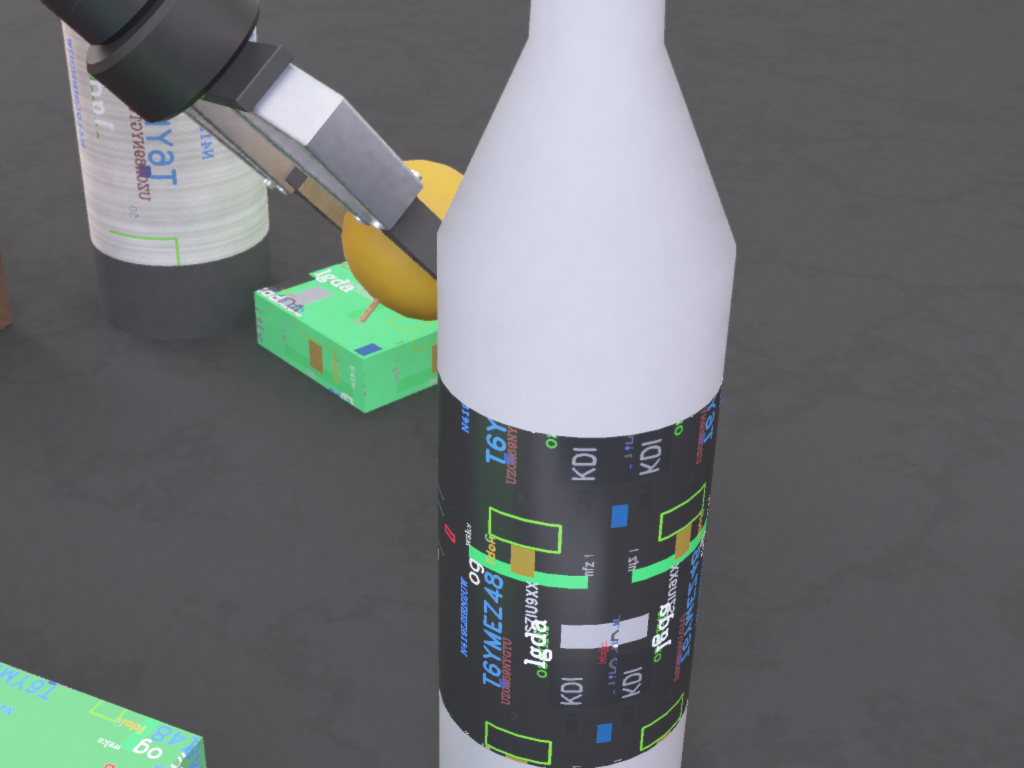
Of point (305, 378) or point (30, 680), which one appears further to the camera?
point (305, 378)

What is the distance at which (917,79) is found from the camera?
1.10 meters

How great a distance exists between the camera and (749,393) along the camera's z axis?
2.204 ft

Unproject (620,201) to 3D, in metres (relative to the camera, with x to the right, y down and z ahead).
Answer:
(0.025, -0.042, 0.330)

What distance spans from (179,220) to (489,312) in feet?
1.22

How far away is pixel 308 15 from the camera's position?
121.6cm

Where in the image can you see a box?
(344, 344)

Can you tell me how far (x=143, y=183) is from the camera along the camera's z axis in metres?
0.67

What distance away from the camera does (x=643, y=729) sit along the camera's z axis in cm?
40.5

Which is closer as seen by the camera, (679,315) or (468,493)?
(679,315)

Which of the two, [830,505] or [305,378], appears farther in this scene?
[305,378]

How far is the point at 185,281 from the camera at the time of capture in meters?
0.69

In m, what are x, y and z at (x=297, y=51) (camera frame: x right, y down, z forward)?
(-0.168, -0.261, 1.126)

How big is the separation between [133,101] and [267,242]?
9.87 inches

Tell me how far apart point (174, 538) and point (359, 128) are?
197 mm

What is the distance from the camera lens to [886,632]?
52.2cm

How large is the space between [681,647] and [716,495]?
0.654 feet

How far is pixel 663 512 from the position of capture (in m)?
0.37
